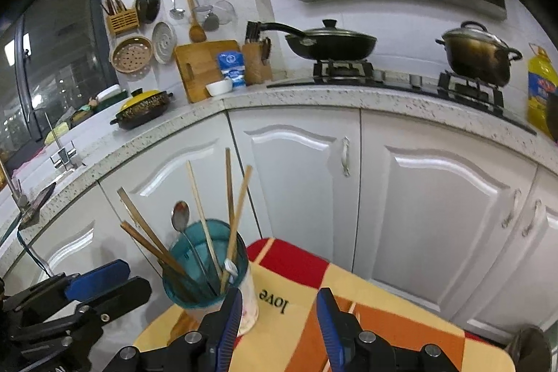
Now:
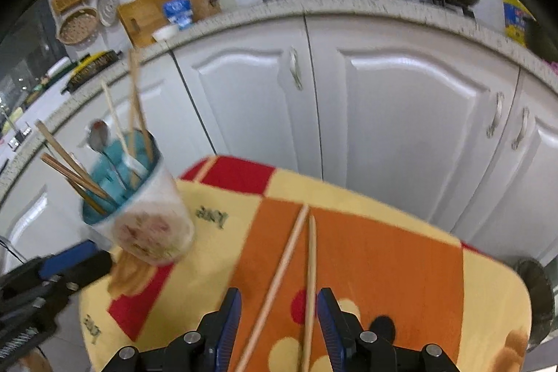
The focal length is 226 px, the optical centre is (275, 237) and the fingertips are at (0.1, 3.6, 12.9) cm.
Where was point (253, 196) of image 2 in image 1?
[310, 288]
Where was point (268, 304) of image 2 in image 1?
out of view
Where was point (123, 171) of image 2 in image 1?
[203, 255]
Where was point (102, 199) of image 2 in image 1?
[183, 278]
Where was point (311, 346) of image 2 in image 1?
out of view
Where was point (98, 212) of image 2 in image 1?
[179, 290]
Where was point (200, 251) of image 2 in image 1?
[263, 332]
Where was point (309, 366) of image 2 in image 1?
out of view
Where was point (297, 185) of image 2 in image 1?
[347, 282]
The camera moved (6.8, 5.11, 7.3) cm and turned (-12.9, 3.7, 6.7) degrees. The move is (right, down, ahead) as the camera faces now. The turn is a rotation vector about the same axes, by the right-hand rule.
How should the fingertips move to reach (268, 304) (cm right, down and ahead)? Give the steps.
Match in image 1: out of view, so can't triangulate
Depth by eye ≈ 21.2 cm
Right of the camera ≈ -0.7 cm
Down from the camera ≈ 6.5 cm
Offset = (right, down, depth) - fingertips = (-0.7, 6.5, 21.2) - (0.1, 3.6, 12.9) = (-0.8, 2.9, 8.3) cm
Between the fingers? no
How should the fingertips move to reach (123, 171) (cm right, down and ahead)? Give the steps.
Match in image 1: (203, 255)
Lens distortion: too large to triangulate
Depth by eye ≈ 23.9 cm
Right of the camera ≈ -20.0 cm
Down from the camera ≈ -8.7 cm
Offset = (right, down, depth) - fingertips = (-20.0, -8.7, 23.9) - (0.1, 3.6, 12.9) = (-20.1, -12.3, 11.0) cm
Between the fingers? no
